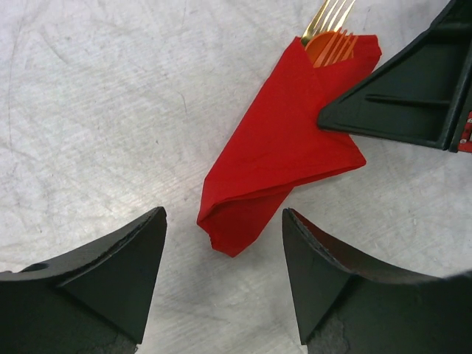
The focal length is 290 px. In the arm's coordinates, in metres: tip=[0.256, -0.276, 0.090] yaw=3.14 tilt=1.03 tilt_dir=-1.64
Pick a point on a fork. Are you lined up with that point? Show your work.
Fork: at (336, 14)
Going straight down, the gripper lands at: (219, 215)
Error right in the image ≈ 0.099 m
Error up in the image ≈ 0.173 m
Image right, in the arm's axes = (cos(yaw), sin(yaw)) = (cos(3.14), sin(3.14)) = (-1.000, 0.002)
Image up, in the arm's axes = (-sin(yaw), cos(yaw)) = (-0.002, -1.000)
Move = error right × image right + error up × image up = 0.099 × (-1.000, 0.002) + 0.173 × (-0.002, -1.000) = (-0.099, -0.173) m
New position = tip + move = (0.256, -0.276) + (-0.099, -0.173) = (0.157, -0.449) m
Distance to move = √((-0.099)² + (-0.173)²) = 0.199 m
Lined up (within 0.02 m)? 0.199 ≥ 0.02, so no
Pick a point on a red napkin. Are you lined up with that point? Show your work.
Red napkin: at (277, 151)
Going straight down, the gripper lands at: (219, 215)
Error right in the image ≈ 0.041 m
Error up in the image ≈ 0.046 m
Image right, in the arm's axes = (cos(yaw), sin(yaw)) = (cos(3.14), sin(3.14)) = (-1.000, 0.002)
Image up, in the arm's axes = (-sin(yaw), cos(yaw)) = (-0.002, -1.000)
Move = error right × image right + error up × image up = 0.041 × (-1.000, 0.002) + 0.046 × (-0.002, -1.000) = (-0.041, -0.046) m
New position = tip + move = (0.256, -0.276) + (-0.041, -0.046) = (0.215, -0.322) m
Distance to move = √((-0.041)² + (-0.046)²) = 0.062 m
Lined up (within 0.02 m)? 0.062 ≥ 0.02, so no
